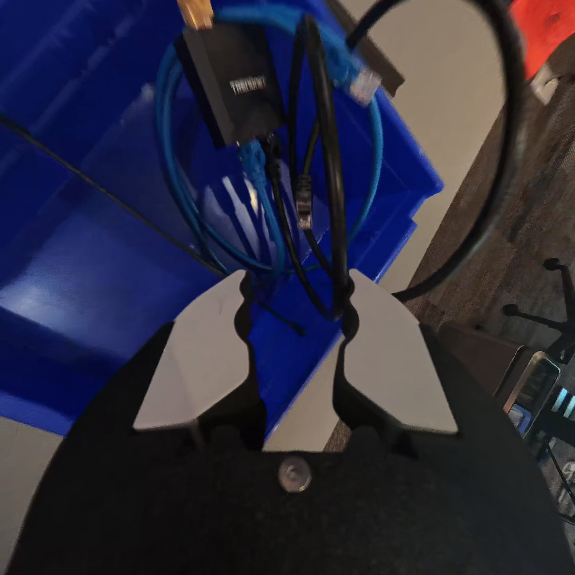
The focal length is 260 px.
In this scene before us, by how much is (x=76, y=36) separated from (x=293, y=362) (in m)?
0.218

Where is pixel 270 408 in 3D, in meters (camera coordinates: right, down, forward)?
(-0.011, 0.088, 0.188)

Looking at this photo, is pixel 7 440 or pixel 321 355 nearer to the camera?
pixel 321 355

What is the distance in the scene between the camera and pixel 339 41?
12.1 cm

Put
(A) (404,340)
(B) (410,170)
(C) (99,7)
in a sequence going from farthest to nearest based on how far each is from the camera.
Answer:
(B) (410,170) > (C) (99,7) > (A) (404,340)

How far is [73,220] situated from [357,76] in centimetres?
21.2

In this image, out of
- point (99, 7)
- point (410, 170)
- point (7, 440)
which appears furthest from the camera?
point (7, 440)

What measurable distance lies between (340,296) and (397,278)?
0.727 ft

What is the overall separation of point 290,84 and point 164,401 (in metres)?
0.151

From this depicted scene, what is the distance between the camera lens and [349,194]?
246 millimetres

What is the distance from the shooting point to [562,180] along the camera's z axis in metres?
1.377

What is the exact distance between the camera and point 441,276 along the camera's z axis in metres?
0.116

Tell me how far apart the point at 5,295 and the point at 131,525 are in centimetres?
23.7

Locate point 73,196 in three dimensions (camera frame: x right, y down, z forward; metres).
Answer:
(-0.156, -0.066, 0.200)

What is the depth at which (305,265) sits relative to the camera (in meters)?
0.264

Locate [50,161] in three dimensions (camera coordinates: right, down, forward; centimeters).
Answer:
(-14.9, -7.9, 17.4)

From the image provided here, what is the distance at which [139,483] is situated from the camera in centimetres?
4.9

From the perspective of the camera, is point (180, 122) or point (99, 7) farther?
point (180, 122)

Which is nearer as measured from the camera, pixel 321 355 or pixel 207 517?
pixel 207 517

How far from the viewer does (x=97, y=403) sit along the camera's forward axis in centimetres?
6.7

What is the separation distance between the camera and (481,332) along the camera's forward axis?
1108 mm

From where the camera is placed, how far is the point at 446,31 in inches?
10.90

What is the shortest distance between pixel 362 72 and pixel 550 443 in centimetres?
283.9
